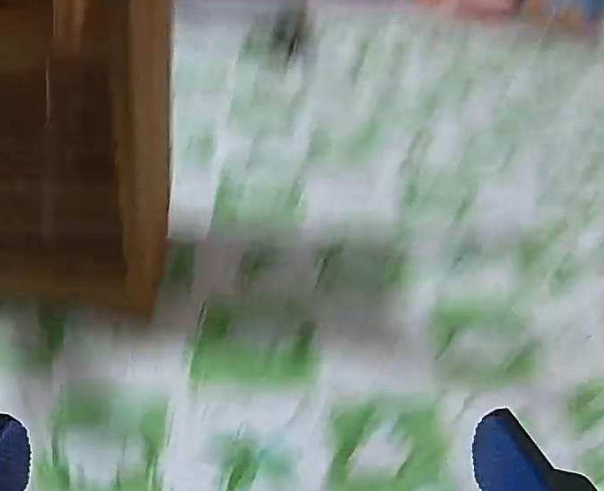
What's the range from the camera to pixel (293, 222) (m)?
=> About 0.262 m.
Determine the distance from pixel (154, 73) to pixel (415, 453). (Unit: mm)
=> It's about 154 mm.
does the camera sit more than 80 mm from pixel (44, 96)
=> yes
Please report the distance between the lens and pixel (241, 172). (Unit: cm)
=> Pixel (241, 172) sits about 29.1 cm away.
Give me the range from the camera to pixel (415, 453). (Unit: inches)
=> The camera is 6.7 in from pixel (415, 453).
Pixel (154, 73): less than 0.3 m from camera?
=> yes
